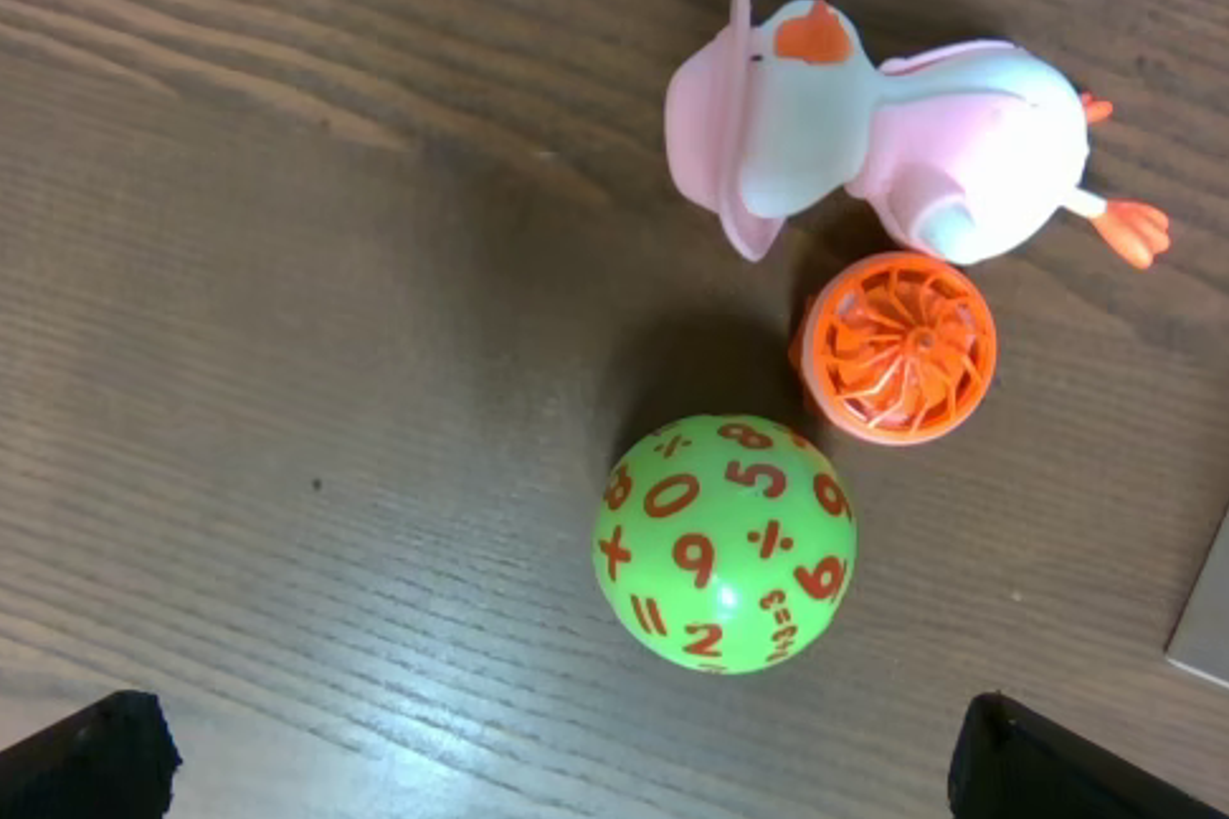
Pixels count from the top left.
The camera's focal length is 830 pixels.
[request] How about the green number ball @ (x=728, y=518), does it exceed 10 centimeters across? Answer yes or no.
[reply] no
